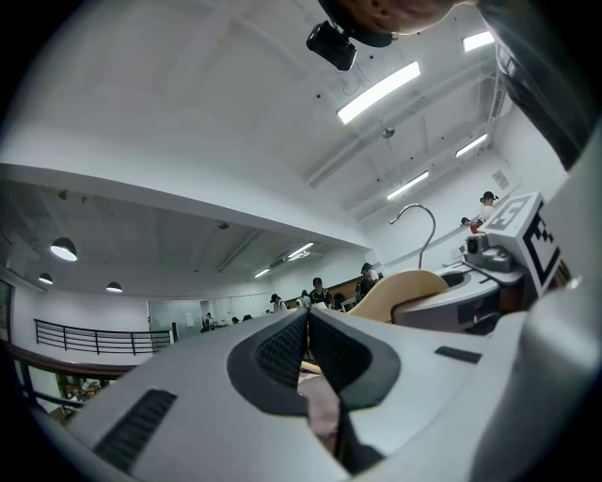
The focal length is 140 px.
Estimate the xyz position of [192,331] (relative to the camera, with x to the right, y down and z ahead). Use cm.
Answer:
(-445.2, 374.5, 426.1)

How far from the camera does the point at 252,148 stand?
1.917 m

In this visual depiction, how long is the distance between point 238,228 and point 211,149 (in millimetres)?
2252

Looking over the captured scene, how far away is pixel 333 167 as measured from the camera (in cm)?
258.5

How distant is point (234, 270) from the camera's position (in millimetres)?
5630

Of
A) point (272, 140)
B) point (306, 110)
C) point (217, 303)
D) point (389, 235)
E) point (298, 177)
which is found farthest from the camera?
point (217, 303)

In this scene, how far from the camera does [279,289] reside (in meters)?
5.993

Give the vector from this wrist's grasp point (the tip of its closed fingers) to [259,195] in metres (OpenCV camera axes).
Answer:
(-0.522, -0.572, 1.486)

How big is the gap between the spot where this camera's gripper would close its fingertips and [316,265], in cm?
537.5

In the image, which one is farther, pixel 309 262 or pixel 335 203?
pixel 309 262

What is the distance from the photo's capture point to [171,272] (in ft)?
12.624

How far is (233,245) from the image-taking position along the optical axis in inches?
156.46

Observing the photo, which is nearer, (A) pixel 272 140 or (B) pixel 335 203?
(A) pixel 272 140

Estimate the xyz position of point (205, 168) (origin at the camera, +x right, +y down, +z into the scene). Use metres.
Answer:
(-0.968, -0.701, 1.168)

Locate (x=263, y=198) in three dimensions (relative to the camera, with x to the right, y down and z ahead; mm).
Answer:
(-467, -494, 1637)

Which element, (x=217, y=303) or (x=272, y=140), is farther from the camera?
(x=217, y=303)

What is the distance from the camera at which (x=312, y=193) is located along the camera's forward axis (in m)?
2.775

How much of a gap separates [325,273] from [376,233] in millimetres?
2267

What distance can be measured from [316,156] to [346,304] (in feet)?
14.346

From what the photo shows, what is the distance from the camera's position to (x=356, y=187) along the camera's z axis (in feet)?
11.076

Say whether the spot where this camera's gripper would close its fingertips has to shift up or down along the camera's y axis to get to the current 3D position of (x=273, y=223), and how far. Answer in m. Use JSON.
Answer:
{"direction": "up", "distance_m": 0.235}

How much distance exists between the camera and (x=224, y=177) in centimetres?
131.0

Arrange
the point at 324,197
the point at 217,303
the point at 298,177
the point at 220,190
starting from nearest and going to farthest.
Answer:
the point at 220,190
the point at 298,177
the point at 324,197
the point at 217,303

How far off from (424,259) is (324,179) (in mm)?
3643

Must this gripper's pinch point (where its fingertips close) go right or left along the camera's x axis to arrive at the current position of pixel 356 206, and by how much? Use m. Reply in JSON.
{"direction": "right", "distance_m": 1.462}

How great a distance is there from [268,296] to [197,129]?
6.007 meters

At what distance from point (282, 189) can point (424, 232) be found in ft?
13.421
